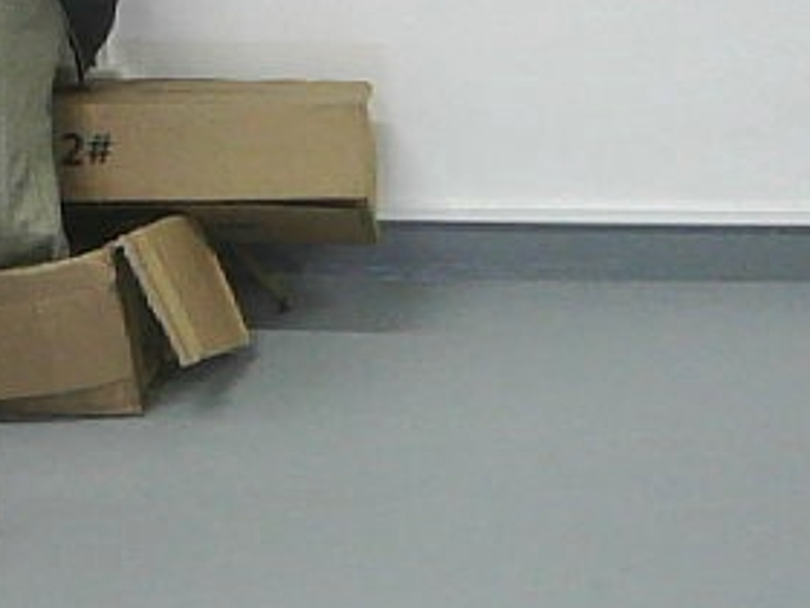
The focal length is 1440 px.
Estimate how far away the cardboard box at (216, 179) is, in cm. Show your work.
Physical size ~ 24.9 cm
Opposite edges: (215, 235), (218, 82)
Apparent size = sqrt((218 - 215)**2 + (235 - 82)**2) = 153 px
Depth = focal length * physical size / apparent size = 1440 * 24.9 / 153 = 234.4 cm
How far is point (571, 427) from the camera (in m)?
2.09
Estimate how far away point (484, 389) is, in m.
2.20
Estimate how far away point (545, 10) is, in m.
2.31
